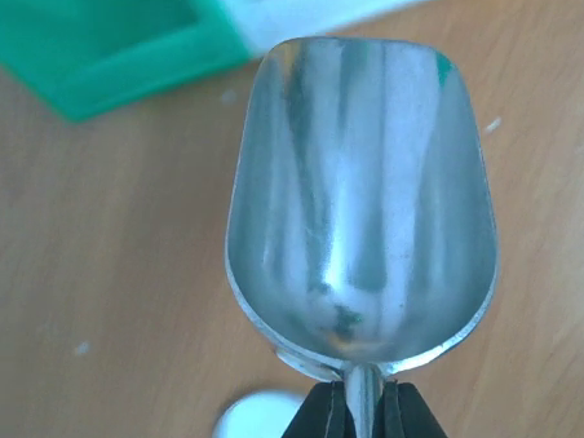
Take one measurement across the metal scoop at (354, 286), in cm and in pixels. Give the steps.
True span: about 5.3 cm
Opposite edges: (233, 286), (494, 286)
Apparent span = 494 - 233 = 261 px
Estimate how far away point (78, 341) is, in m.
0.354
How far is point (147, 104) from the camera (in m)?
0.320
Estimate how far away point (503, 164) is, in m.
0.285
